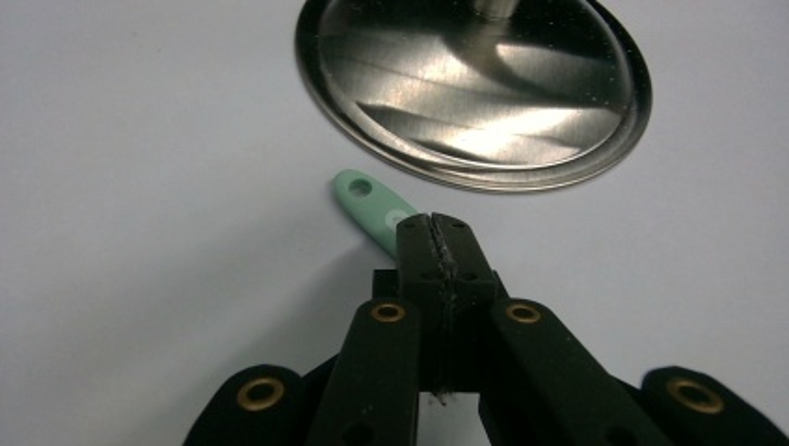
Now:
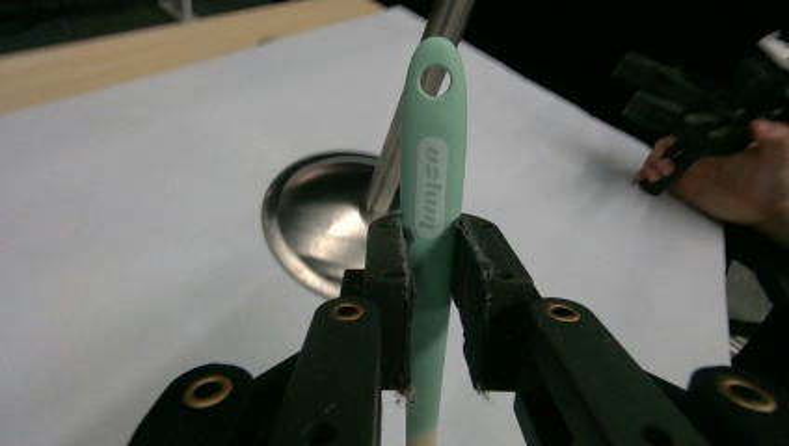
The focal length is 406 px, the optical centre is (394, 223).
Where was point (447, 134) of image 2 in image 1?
moved
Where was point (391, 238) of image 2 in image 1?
on the gripper
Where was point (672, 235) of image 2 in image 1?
out of view
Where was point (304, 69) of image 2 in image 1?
out of view
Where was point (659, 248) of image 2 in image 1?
out of view
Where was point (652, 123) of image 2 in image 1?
out of view
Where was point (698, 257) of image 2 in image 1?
out of view
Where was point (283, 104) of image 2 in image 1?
out of view
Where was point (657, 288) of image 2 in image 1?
out of view
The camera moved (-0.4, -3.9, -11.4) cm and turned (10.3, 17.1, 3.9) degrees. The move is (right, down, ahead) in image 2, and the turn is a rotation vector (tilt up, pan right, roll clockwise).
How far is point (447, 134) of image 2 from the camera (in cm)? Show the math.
Same point in image 1: it moved, so can't triangulate
Depth by eye ≈ 9.2 cm
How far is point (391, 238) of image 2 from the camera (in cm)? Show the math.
Same point in image 1: it moves with the camera, so can't triangulate
Depth by eye ≈ 9.6 cm
